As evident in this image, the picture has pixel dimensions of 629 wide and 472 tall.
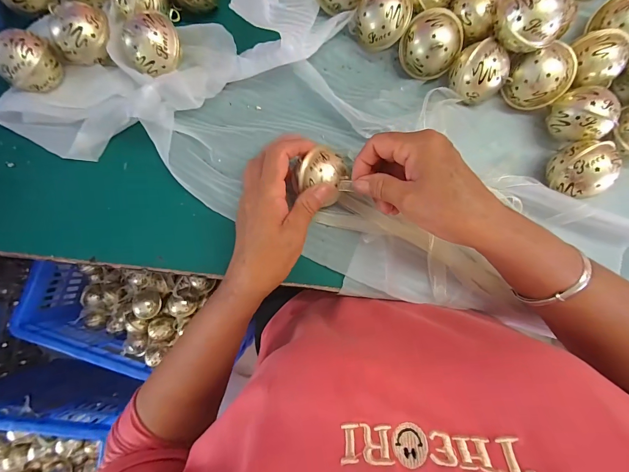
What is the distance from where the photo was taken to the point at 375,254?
306mm

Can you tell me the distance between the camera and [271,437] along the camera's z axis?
0.18 metres

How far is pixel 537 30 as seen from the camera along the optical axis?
0.27 meters

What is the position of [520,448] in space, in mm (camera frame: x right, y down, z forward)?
(112, 116, 167)

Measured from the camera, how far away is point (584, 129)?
29.4 cm

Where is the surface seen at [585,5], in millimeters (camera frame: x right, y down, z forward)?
(307, -262, 349)

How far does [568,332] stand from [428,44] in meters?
0.29

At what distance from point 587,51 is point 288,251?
1.127 ft

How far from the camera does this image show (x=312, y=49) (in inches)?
12.12

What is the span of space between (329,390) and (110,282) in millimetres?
750

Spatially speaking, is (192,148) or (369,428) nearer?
(369,428)

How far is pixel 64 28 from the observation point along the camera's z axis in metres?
0.29

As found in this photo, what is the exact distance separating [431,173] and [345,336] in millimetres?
144

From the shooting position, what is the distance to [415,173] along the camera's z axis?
0.775 feet

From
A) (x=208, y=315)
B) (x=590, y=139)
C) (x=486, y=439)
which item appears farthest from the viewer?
(x=590, y=139)

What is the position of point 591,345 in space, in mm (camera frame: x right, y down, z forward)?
(229, 90, 255)

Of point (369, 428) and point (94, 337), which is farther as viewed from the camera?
point (94, 337)

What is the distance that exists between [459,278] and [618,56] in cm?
26.0

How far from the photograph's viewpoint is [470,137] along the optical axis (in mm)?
327

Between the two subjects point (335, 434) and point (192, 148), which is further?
point (192, 148)

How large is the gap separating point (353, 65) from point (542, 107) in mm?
205

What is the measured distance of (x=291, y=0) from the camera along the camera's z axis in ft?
1.04

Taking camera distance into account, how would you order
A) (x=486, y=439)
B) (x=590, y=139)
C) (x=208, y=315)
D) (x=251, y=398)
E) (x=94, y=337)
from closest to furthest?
(x=486, y=439), (x=251, y=398), (x=208, y=315), (x=590, y=139), (x=94, y=337)
